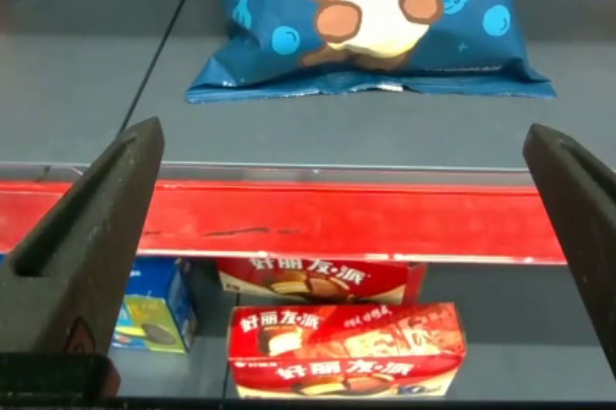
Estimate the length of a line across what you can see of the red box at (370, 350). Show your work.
Physical span: about 23.7 cm
Edges: (229, 353), (465, 349)
Span in the image = sqrt((465 - 229)^2 + (353 - 349)^2) = 236 px
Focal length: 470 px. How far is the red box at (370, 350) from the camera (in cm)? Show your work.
Depth = focal length * physical span / span in the image = 470 * 23.7 / 236 = 47.2 cm
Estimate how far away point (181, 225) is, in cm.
24.5
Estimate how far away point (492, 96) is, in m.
0.28
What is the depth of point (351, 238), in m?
0.25
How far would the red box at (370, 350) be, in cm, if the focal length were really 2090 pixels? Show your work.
Depth = focal length * physical span / span in the image = 2090 * 23.7 / 236 = 209.9 cm
